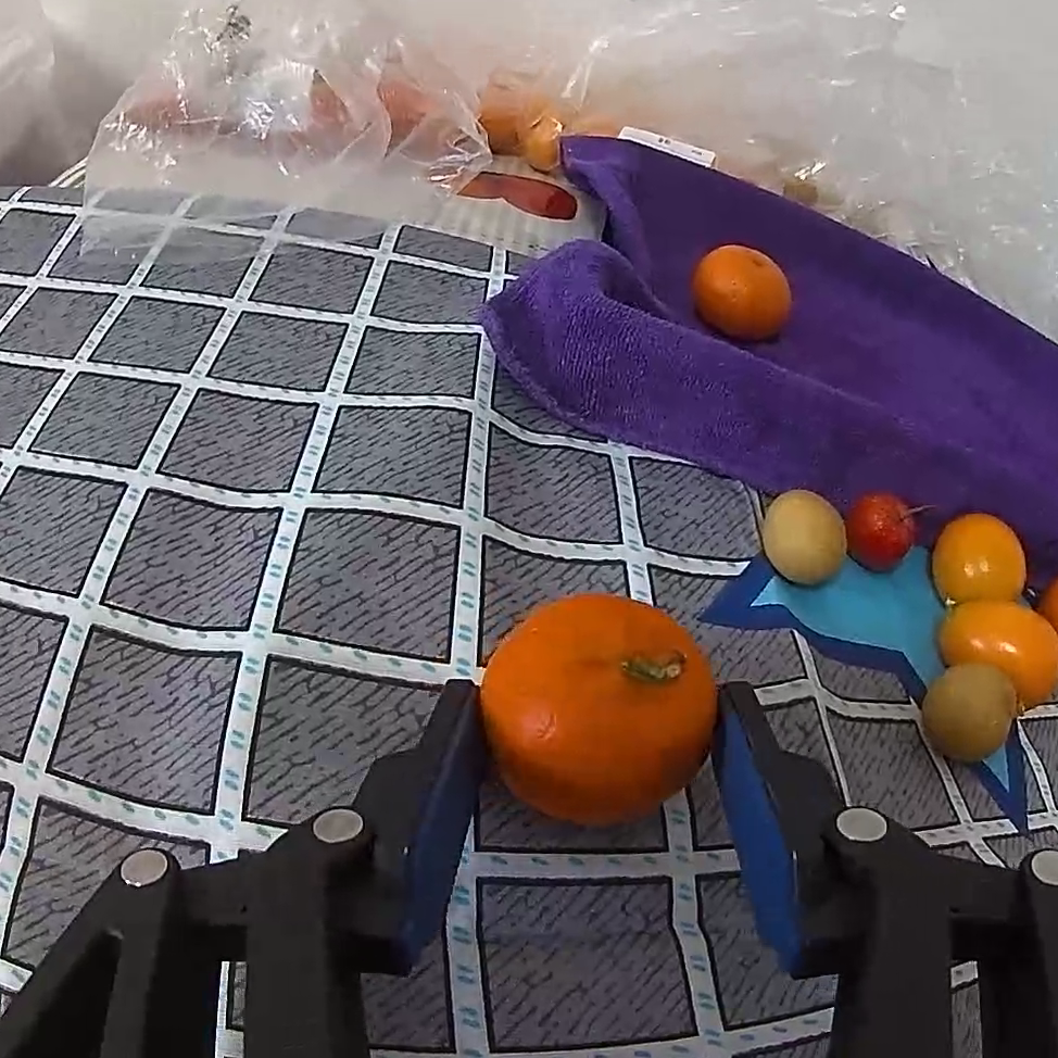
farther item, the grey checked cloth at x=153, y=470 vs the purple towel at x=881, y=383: the purple towel
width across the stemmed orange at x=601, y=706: 3.8 centimeters
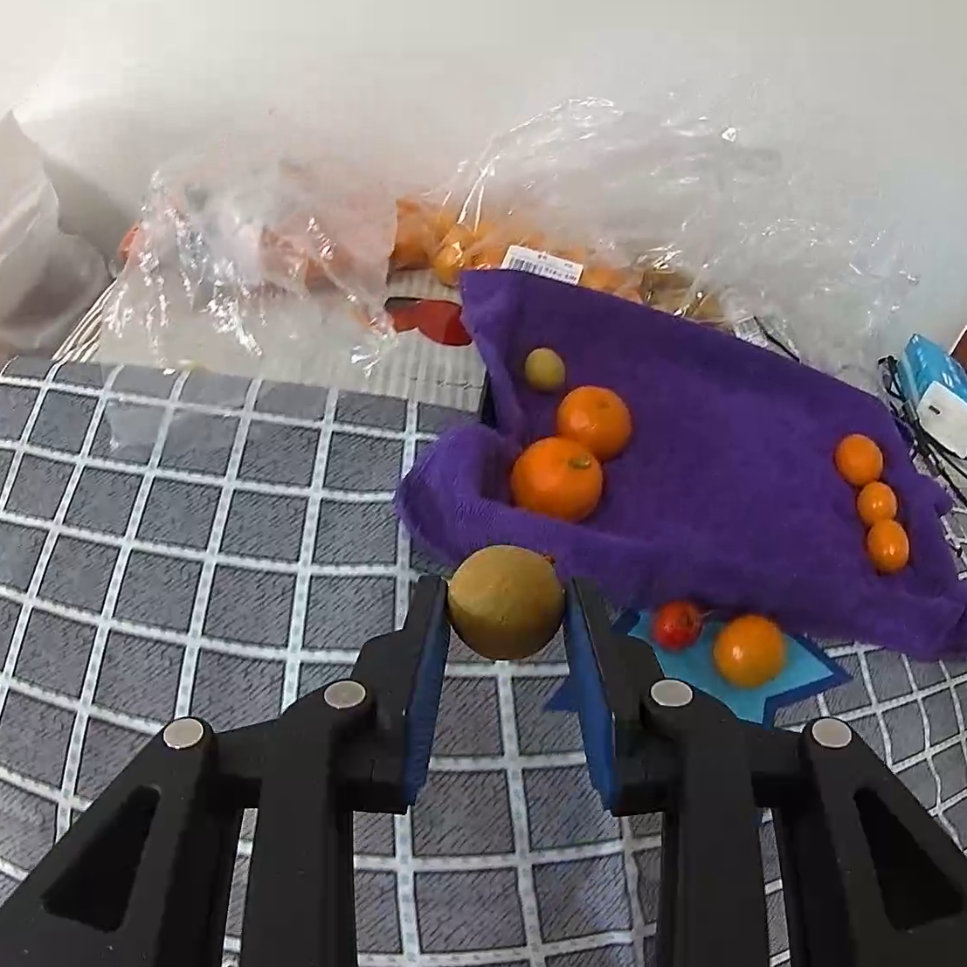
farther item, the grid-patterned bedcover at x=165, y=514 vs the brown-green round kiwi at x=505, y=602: the grid-patterned bedcover
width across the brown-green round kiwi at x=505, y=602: 2.5 centimeters
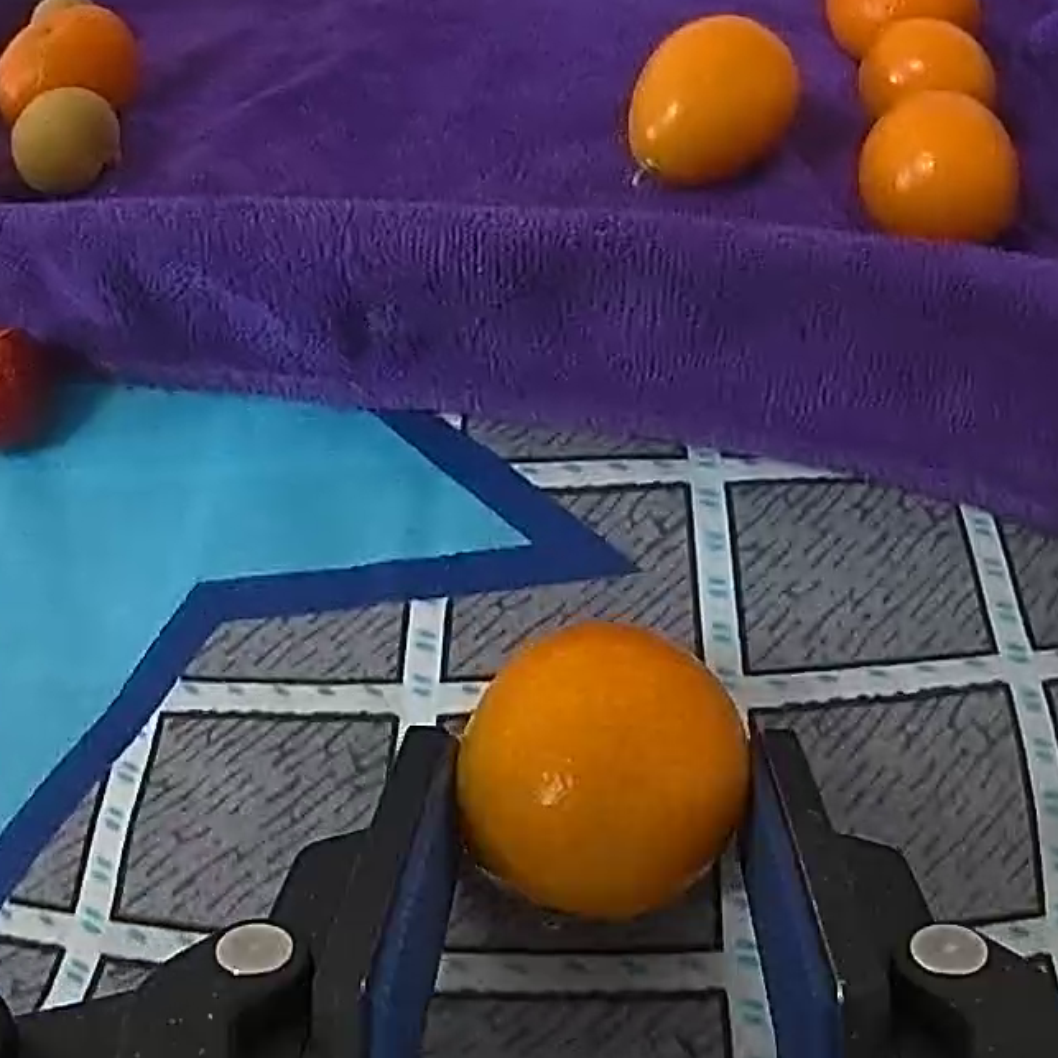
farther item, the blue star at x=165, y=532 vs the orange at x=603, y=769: the blue star
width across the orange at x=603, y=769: 3.1 centimeters
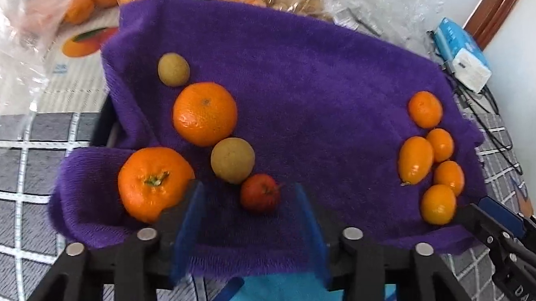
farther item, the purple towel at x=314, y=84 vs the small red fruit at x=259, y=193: the purple towel
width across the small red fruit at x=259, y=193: 2.3 centimeters
